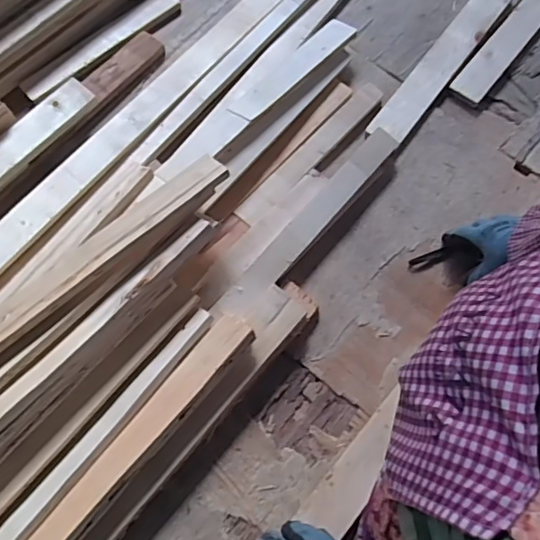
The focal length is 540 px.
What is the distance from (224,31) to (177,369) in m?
0.541

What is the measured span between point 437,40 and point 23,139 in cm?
65.2

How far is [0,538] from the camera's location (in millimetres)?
588

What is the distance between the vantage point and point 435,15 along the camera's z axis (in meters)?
0.899

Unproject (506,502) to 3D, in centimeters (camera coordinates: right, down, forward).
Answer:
(10.7, 10.4, 24.6)

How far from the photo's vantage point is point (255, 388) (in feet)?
2.291

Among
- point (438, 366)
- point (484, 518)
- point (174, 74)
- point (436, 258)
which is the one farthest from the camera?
point (174, 74)

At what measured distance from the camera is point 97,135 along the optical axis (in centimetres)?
77.2

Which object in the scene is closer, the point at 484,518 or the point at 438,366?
the point at 484,518

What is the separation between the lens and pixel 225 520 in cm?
64.6

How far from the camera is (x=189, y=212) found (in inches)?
25.94

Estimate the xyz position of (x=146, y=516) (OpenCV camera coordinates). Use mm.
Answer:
(-139, 277, 635)

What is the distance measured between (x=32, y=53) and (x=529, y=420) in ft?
2.753

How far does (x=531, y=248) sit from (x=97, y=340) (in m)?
0.483

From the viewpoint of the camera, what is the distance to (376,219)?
76.8cm

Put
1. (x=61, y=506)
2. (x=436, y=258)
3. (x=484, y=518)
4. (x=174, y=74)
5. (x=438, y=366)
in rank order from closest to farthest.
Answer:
1. (x=484, y=518)
2. (x=438, y=366)
3. (x=61, y=506)
4. (x=436, y=258)
5. (x=174, y=74)

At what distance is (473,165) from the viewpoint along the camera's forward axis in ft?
2.623

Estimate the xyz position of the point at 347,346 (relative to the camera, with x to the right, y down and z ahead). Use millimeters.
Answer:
(101, 99, 713)

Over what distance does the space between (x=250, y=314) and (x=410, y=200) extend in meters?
0.292

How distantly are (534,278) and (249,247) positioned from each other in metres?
0.478

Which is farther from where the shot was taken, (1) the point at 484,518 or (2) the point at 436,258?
(2) the point at 436,258

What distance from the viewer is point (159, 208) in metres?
0.650

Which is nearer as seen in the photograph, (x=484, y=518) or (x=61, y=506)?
(x=484, y=518)
